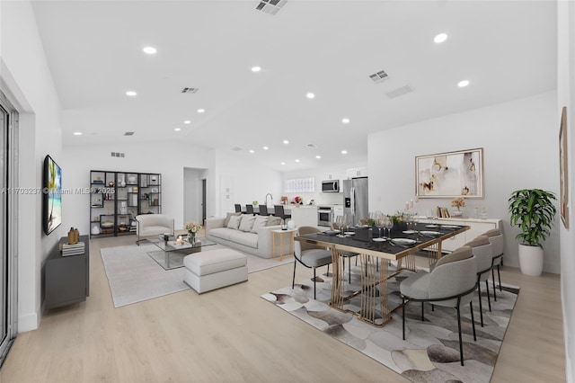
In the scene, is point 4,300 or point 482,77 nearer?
point 4,300

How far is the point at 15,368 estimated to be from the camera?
6.23ft

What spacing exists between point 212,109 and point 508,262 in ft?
20.9

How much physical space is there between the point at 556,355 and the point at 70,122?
7698mm

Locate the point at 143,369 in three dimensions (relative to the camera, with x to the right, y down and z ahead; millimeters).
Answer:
(-1064, 1309, 1895)

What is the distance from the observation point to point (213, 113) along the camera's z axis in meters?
6.20

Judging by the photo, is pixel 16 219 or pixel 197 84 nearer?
pixel 16 219

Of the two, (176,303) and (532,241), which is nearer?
(176,303)

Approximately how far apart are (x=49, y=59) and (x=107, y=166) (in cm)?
568

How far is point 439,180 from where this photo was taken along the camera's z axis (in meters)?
5.12

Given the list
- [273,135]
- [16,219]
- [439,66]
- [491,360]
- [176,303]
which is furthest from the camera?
[273,135]

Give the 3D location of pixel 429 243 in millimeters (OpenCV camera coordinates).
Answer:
(1412, 515, 2562)

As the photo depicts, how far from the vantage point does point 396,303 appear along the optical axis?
296 cm

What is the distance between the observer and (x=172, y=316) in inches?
106

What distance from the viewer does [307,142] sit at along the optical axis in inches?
306

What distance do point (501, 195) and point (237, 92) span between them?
504 cm

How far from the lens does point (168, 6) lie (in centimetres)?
226

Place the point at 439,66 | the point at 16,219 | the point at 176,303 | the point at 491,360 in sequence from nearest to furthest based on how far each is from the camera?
1. the point at 491,360
2. the point at 16,219
3. the point at 176,303
4. the point at 439,66

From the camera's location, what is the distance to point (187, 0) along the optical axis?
7.29 feet

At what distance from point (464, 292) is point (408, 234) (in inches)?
39.6

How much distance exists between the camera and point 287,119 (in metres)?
6.33

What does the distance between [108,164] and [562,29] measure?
9.51 metres

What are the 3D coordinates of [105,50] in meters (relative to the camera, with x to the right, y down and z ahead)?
(-1.98, -1.53, 2.79)
